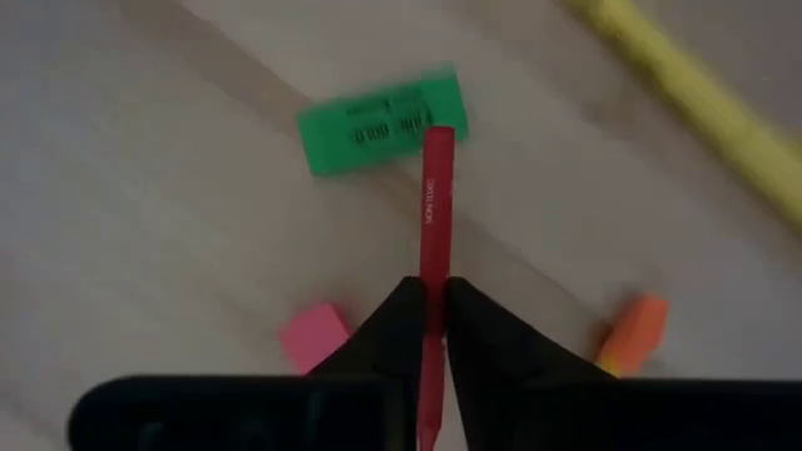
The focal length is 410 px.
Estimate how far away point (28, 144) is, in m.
0.126
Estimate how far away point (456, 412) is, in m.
0.128
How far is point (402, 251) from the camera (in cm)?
12.6
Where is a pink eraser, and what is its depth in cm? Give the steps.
Position in the image: (315, 337)
Edge pixels: (287, 354), (342, 311)
Size in pixels = √((342 - 287)² + (354 - 311)²) = 70 px
True size ≈ 2.1 cm
Depth = focal length × true size / size in pixels = 410 × 2.1 / 70 = 12.3 cm
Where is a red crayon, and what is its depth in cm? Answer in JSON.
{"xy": [435, 213], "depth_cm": 10.5}
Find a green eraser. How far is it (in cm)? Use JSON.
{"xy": [382, 120], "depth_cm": 11.8}
